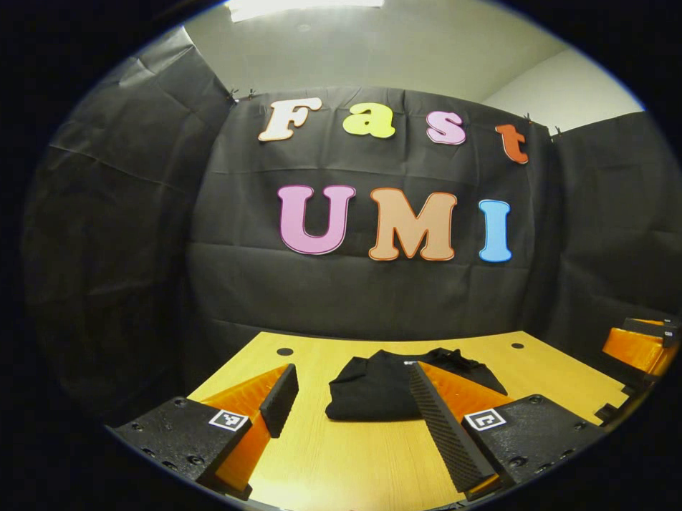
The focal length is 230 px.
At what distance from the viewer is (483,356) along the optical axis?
583 millimetres

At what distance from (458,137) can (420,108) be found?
9.53 inches

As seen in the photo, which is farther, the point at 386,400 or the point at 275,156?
the point at 275,156

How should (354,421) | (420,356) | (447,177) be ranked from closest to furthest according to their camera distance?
(354,421)
(420,356)
(447,177)

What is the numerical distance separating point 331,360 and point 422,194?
73.9 cm

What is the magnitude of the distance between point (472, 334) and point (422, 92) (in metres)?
1.33

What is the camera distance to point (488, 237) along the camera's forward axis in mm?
773

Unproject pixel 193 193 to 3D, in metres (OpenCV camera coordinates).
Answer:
(-0.688, -0.323, 0.851)

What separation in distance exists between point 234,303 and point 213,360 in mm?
406

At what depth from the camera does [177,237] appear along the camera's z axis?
78.0cm

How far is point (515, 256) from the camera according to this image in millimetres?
753

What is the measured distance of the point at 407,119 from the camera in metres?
0.82

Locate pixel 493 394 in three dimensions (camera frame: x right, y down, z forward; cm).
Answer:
(7.6, 8.1, 7.4)

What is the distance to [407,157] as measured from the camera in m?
0.82

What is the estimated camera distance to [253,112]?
91.2 cm

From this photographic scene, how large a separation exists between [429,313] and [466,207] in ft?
1.64

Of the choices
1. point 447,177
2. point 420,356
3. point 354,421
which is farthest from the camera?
point 447,177

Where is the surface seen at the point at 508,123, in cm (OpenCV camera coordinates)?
(87.2, -81.4, 75.5)

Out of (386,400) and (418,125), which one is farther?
(418,125)

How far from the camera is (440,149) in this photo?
804mm

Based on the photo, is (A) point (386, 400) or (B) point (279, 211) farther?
(B) point (279, 211)

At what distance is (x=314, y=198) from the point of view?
86.1 cm

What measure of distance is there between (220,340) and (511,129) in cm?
188.6
